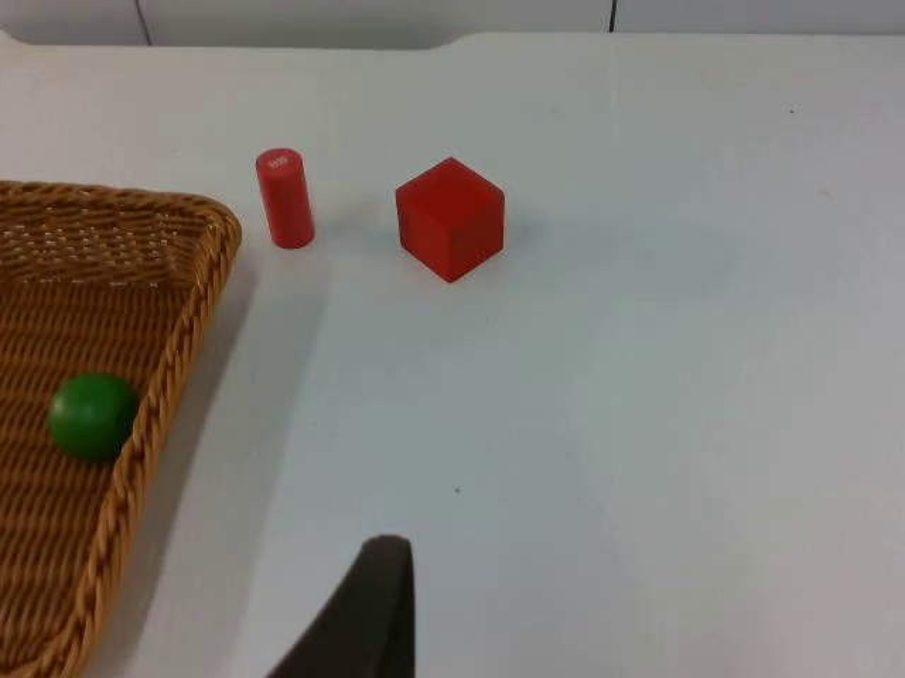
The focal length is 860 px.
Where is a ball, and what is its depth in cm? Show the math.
Pixel: (94, 413)
Edge pixels: (77, 458), (105, 373)
Span in pixels = √((105 - 77)² + (458 - 373)²) = 89 px
Physical span ≈ 4.5 cm
Distance from the camera = focal length · physical span / span in pixels = 860 · 4.5 / 89 = 43.5 cm
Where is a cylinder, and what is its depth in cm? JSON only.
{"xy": [286, 198], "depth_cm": 54.3}
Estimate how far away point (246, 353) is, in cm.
51.1
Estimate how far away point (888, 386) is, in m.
0.485
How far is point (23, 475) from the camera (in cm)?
45.0
